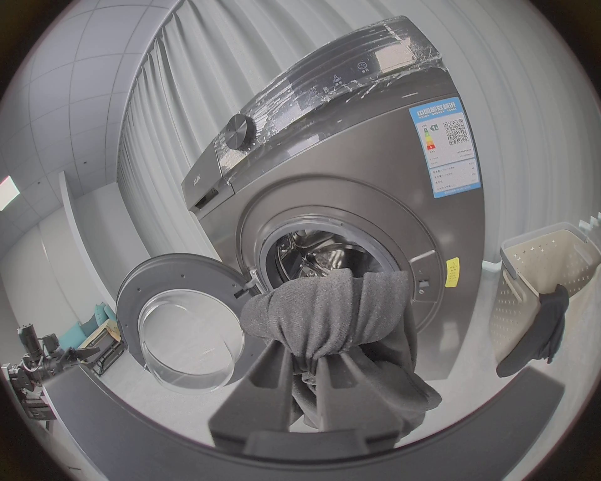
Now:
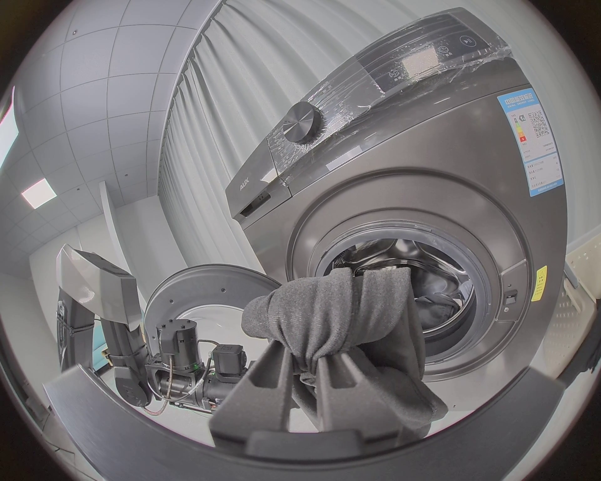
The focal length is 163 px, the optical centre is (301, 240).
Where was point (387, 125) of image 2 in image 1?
[305, 137]
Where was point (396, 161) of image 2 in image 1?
[312, 168]
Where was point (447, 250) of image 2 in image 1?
[357, 240]
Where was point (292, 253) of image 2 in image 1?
[240, 241]
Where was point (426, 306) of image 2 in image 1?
hidden
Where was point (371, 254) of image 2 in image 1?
[318, 240]
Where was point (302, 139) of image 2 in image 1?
[240, 146]
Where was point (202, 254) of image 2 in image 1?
[165, 243]
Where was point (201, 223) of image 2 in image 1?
[162, 211]
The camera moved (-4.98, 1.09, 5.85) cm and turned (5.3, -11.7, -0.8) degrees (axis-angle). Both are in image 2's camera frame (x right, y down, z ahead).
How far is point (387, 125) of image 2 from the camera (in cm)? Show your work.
Match in image 1: (305, 137)
Lens distortion: too large to triangulate
Depth ≈ 15.2 cm
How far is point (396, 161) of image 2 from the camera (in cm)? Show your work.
Match in image 1: (312, 168)
Lens distortion: too large to triangulate
Depth ≈ 16.7 cm
